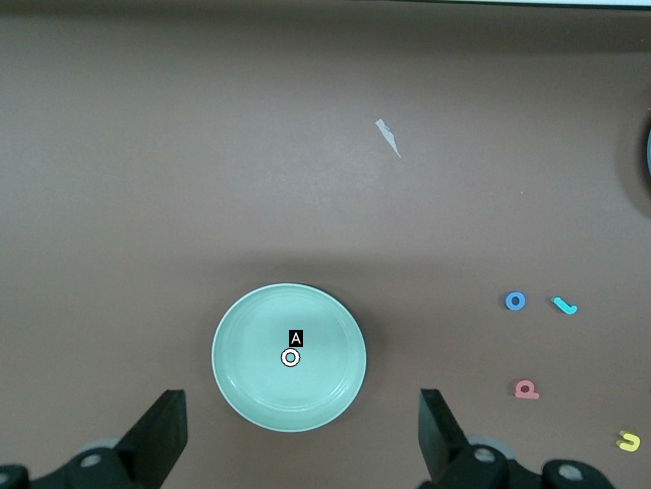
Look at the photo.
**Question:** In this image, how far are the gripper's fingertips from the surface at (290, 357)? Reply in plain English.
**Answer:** approx 37.0 cm

